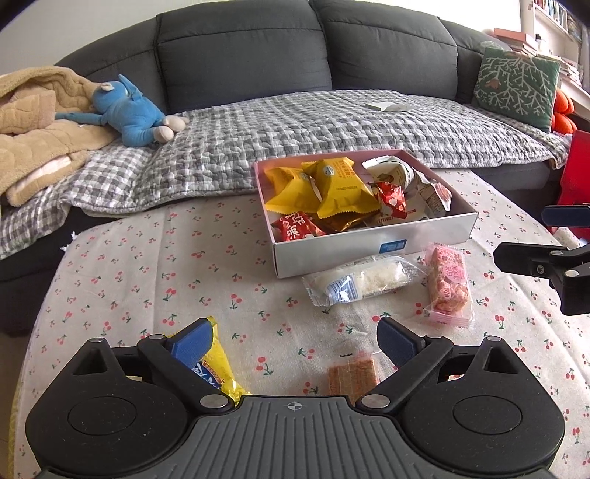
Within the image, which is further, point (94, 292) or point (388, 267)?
point (94, 292)

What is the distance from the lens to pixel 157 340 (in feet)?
0.308

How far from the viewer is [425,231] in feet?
0.905

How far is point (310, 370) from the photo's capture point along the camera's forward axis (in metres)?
0.208

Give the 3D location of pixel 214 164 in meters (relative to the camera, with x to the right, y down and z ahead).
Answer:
(-0.132, -0.147, 0.416)

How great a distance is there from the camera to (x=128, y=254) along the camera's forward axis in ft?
1.071

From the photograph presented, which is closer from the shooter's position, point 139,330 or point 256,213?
point 139,330

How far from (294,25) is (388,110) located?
1.797ft

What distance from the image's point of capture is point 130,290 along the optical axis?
0.916 feet

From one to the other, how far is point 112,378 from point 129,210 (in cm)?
40.7

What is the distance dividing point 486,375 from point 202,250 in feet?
1.045

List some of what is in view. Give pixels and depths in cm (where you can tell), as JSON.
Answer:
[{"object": "cherry-print tablecloth", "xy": [148, 265], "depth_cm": 30.8}, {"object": "yellow packet", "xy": [218, 365], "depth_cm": 19.0}, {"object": "box", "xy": [368, 250], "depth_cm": 27.5}, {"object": "green cushion", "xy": [516, 88]}, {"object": "blue plush toy", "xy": [129, 111], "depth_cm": 54.0}, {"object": "table", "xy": [129, 265], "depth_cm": 31.0}]

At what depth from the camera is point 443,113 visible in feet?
1.841

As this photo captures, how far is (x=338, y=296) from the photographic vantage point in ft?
0.762

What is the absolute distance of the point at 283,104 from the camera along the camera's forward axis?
26.51 inches

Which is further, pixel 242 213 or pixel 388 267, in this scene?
pixel 242 213

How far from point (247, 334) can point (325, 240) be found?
112mm

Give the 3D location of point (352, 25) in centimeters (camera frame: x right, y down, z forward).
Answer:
(20.2, -81.8, 71.5)
